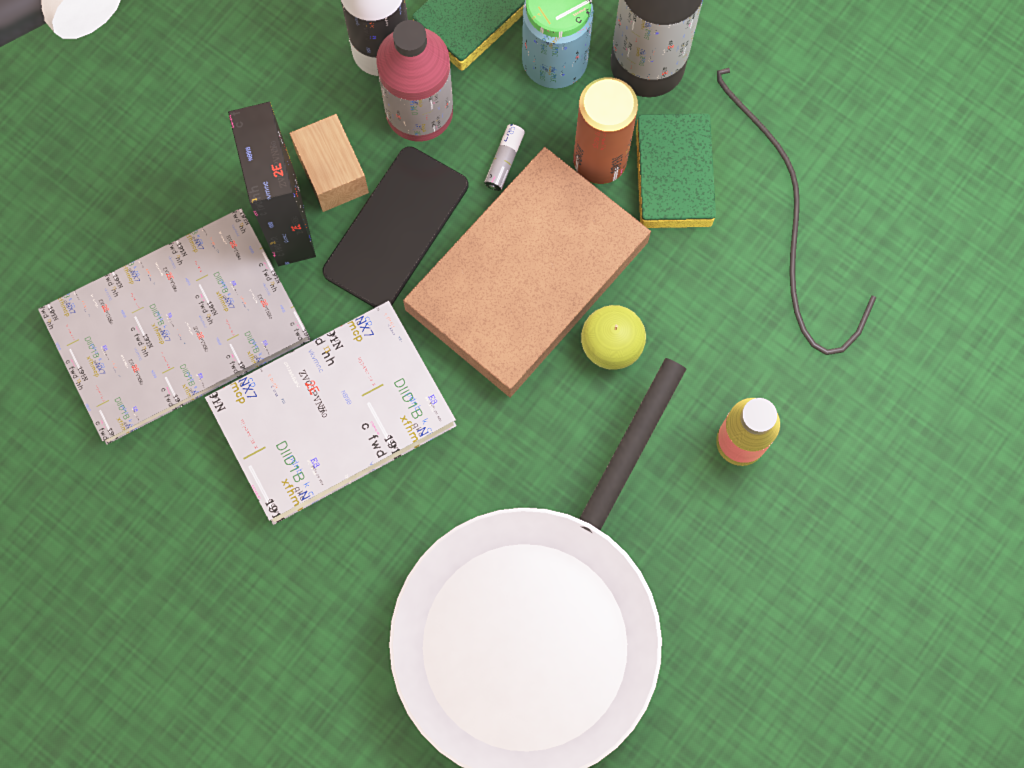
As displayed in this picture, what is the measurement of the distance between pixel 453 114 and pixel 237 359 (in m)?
0.33

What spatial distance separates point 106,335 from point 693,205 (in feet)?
1.88

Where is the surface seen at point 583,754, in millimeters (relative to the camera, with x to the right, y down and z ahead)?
(63, 324, 1311)

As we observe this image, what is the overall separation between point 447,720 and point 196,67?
693mm

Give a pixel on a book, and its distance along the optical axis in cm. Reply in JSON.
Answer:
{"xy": [330, 412], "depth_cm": 139.2}

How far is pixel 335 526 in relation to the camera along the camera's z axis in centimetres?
139.2

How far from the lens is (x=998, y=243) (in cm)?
146.4

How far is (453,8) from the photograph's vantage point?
1497 mm

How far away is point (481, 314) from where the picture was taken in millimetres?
1409

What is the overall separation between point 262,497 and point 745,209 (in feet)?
1.78

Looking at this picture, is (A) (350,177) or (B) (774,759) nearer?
(B) (774,759)

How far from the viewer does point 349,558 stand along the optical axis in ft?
4.54

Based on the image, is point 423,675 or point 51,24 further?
point 423,675

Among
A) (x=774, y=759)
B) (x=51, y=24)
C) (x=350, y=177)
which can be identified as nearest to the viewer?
(x=51, y=24)

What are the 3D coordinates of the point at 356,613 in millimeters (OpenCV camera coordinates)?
(-142, 210, 1372)

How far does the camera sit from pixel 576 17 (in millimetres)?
1390

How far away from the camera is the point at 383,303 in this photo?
1.44 meters

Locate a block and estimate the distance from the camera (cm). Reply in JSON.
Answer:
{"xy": [329, 162], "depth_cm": 143.5}

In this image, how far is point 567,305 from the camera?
1412 millimetres
